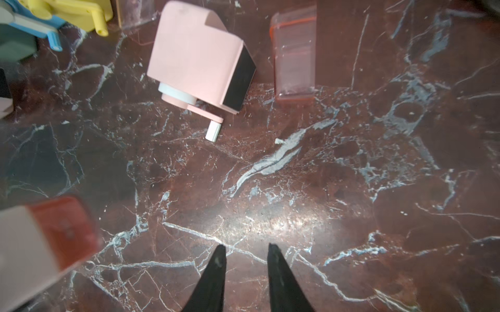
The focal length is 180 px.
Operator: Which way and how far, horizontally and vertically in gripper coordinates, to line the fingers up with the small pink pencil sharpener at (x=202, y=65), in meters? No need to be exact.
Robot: left: 0.04 meters, up: 0.08 meters
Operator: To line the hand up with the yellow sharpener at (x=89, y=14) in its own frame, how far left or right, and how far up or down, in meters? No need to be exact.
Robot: left: 0.17 meters, up: 0.13 meters
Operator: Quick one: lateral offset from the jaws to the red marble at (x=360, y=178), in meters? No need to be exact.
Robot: right: 0.11 meters
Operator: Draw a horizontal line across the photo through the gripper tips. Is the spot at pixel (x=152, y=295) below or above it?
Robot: below
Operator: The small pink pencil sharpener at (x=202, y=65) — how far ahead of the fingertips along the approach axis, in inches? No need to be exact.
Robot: roughly 3 inches
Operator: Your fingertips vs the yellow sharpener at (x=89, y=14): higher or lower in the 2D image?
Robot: lower
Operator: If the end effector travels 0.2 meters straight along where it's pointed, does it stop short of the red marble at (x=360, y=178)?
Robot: no
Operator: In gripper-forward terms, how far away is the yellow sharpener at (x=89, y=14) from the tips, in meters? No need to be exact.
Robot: roughly 0.16 meters
